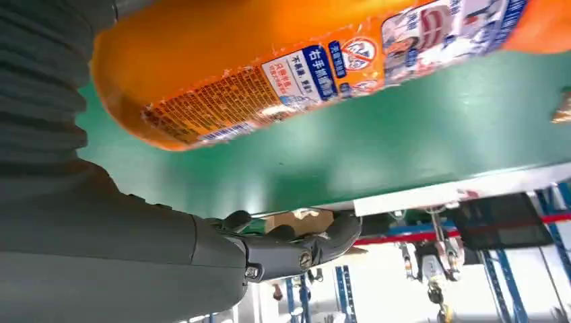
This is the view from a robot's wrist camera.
Operator: how far between the spot at pixel (326, 220) and the spot at pixel (284, 219)
Give it in millimetres.
Robot: 148 millimetres
Operator: How far is the spot at pixel (326, 220) from where the picture was taken, in millimetres?
Robot: 978 millimetres
Operator: So is the spot at pixel (284, 219) further from the camera than 2000 millimetres, would you say? Yes or no?
Robot: No
